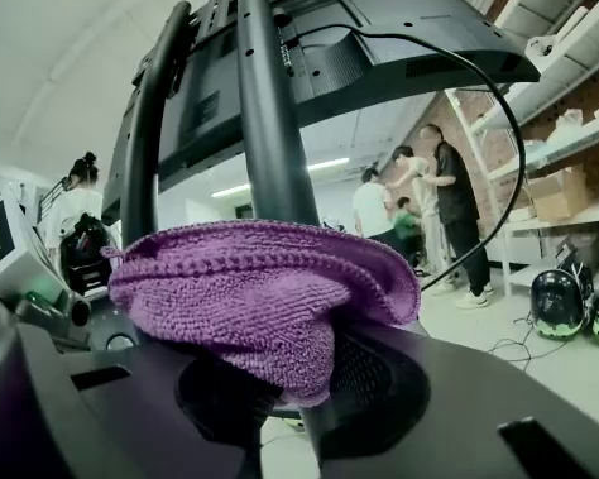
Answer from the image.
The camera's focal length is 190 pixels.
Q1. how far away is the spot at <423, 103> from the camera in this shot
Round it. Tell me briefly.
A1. Maybe 7 ft.

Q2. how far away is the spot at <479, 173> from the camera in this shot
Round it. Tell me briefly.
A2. Maybe 6 ft.

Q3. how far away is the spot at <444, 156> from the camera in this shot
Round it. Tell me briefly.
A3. Maybe 4 ft.

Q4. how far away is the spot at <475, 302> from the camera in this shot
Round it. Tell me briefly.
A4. Maybe 4 ft.

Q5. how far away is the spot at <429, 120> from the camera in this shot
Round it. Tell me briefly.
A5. Maybe 8 ft.

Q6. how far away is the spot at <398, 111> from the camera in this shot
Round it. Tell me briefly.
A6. Maybe 9 ft.

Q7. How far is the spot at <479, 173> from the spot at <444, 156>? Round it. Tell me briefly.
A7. Roughly 4 ft in a straight line.

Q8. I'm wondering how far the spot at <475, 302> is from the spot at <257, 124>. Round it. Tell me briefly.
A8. ~6 ft

